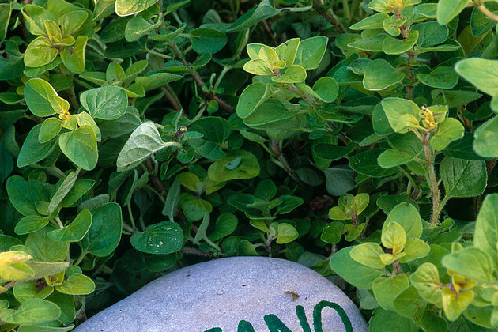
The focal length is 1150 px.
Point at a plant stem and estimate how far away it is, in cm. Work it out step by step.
Pixel: (431, 180)
Opposite edges: (426, 133), (436, 224)
Span in pixels = √((436 - 426)² + (224 - 133)²) = 92 px
True span ≈ 3.5 cm
Depth = focal length · true span / span in pixels = 1150 · 3.5 / 92 = 43.8 cm
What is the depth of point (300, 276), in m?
0.502
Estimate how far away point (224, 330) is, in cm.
49.1
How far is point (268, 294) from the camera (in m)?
0.497
